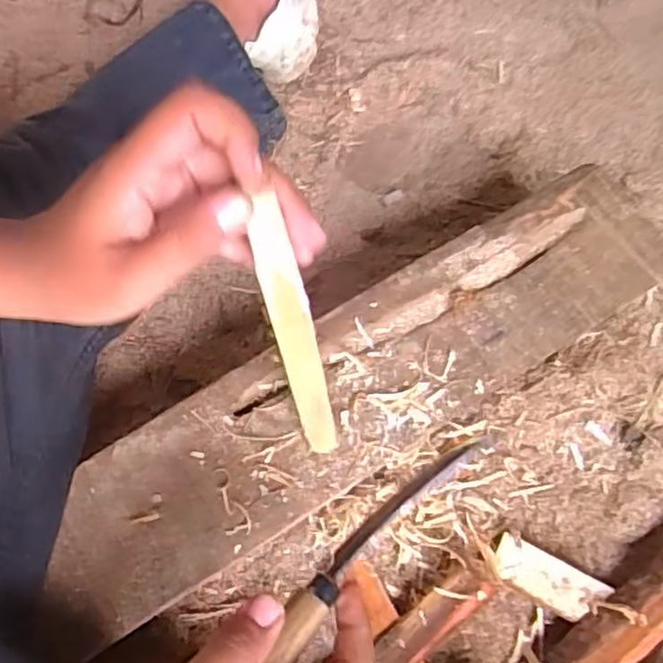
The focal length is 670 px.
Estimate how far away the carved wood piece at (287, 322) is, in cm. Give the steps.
Edge pixels: (255, 195), (330, 451)
Real span ≈ 15.2 cm
Span in pixels = √((330 - 255)² + (451 - 195)²) = 267 px
Depth = focal length × real span / span in pixels = 670 × 15.2 / 267 = 38.1 cm
